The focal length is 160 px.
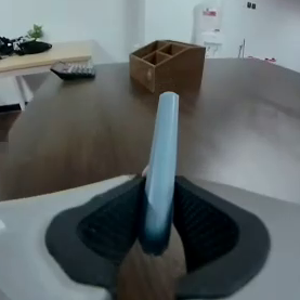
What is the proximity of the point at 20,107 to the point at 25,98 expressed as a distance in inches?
7.28

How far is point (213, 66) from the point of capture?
2.008 ft

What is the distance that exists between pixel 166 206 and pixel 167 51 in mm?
450

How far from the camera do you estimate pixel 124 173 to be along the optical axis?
0.21 m

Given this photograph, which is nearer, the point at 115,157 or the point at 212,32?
the point at 115,157

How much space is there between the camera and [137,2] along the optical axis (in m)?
1.33

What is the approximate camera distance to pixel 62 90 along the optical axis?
396 mm

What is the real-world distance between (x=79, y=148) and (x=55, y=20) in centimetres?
187.0

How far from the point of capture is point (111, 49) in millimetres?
1619

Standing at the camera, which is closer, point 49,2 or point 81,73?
point 81,73

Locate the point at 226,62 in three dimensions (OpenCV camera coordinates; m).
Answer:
(0.391, -0.420, 0.686)

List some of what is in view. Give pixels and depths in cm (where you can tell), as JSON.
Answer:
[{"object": "light blue utility knife", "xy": [159, 155]}, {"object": "dark brown table", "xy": [285, 116], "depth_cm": 30.6}, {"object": "wooden compartment box", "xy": [166, 63], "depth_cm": 34.4}]

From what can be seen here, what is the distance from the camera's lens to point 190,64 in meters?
0.38

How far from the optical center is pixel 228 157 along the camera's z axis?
0.736 feet

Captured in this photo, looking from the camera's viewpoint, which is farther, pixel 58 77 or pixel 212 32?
pixel 212 32

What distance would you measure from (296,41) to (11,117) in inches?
208.43

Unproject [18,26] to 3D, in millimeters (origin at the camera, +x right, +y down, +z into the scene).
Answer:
(-1447, -1186, 1142)

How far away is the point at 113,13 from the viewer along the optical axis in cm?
135.1
